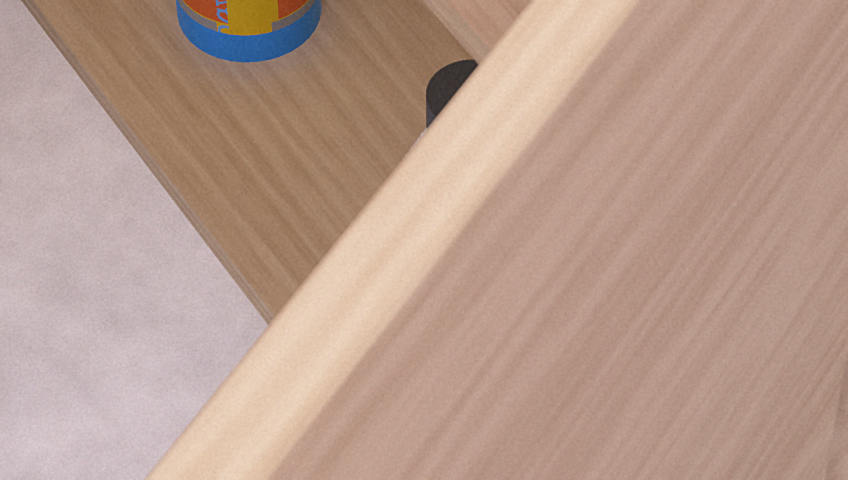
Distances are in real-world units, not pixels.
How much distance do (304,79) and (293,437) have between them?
0.743 m

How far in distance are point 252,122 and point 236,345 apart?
97 millimetres

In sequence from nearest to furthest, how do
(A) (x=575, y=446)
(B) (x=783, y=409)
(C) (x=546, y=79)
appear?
(C) (x=546, y=79) → (A) (x=575, y=446) → (B) (x=783, y=409)

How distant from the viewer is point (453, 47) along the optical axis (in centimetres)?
115.4

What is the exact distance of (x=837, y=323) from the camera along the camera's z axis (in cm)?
68.3

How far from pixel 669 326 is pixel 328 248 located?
0.543 m

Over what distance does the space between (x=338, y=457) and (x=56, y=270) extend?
27.01 inches

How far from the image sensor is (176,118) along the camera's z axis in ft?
3.710

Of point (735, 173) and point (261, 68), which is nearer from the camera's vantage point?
point (735, 173)

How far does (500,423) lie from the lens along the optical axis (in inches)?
19.12

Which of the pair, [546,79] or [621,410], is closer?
[546,79]

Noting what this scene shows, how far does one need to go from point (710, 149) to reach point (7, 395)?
57.4 centimetres

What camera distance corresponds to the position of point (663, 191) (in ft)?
1.684

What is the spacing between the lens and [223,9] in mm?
1128

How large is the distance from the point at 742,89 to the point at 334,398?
145 millimetres

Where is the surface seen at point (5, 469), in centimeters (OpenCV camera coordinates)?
(-14.4, 7.9, 104.3)

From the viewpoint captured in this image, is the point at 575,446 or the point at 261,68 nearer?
the point at 575,446

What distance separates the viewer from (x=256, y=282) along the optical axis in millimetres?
1081

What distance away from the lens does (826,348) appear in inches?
26.94

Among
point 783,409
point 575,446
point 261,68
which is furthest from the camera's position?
point 261,68

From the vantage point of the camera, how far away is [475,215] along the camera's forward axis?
433 millimetres

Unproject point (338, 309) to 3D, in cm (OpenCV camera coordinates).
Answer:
(-1.2, 1.0, 41.9)

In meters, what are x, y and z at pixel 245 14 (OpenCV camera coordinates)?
(-0.067, -0.084, 1.129)
